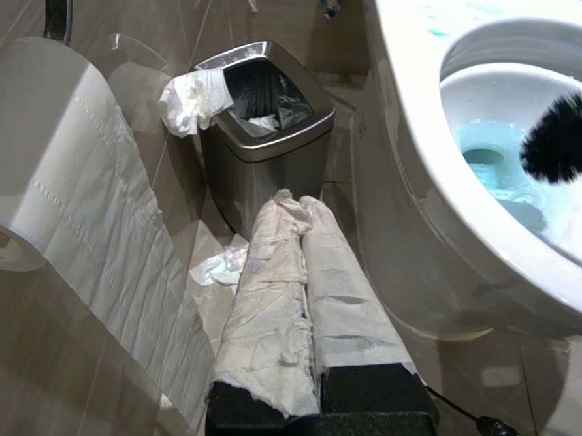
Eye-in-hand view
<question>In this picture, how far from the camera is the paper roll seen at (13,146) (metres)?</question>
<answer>Roughly 0.194 m</answer>
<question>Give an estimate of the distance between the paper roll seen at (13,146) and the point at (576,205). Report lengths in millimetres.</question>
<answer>Roughly 671 mm</answer>
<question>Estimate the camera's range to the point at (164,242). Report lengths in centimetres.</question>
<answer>Roughly 36.0 cm</answer>
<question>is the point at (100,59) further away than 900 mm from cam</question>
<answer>No</answer>
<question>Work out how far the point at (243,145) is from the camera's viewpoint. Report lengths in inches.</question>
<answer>Roughly 24.8 in</answer>
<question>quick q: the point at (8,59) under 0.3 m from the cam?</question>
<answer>Yes</answer>
